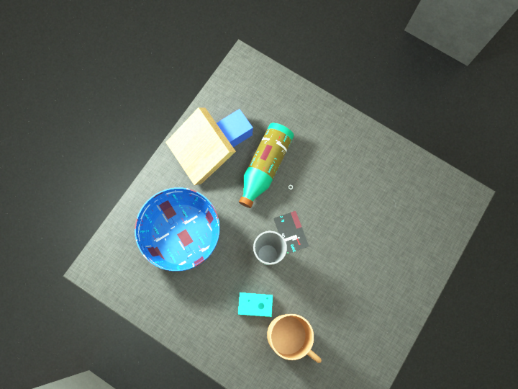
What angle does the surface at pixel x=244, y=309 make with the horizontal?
0°
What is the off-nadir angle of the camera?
14°
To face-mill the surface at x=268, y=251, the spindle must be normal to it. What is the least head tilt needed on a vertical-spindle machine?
0°
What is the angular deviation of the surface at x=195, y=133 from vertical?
53°
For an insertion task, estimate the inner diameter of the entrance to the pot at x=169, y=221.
17.1 cm
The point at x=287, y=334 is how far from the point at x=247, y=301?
11.0 cm
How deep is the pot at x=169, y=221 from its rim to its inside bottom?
7.4 cm
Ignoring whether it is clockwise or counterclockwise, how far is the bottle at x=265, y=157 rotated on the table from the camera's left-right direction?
65°
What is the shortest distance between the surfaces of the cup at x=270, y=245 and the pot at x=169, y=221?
7.8 cm
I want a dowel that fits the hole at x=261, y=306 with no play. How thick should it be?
1.4 cm
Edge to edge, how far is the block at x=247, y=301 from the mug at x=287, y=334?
0.8 cm
